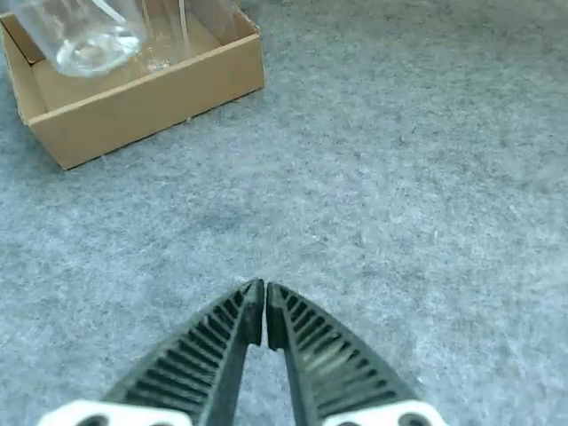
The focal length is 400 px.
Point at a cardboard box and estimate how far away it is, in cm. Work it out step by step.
Position in the image: (82, 119)
Endpoints: (14, 93), (262, 68)
Size in pixels = sqrt((262 - 14)^2 + (93 - 68)^2) = 249 px
Actual size: about 15.6 cm
Distance from the camera = focal length * actual size / size in pixels = 400 * 15.6 / 249 = 25.1 cm
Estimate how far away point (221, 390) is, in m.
0.085
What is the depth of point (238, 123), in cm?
27.6
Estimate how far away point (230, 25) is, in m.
0.299
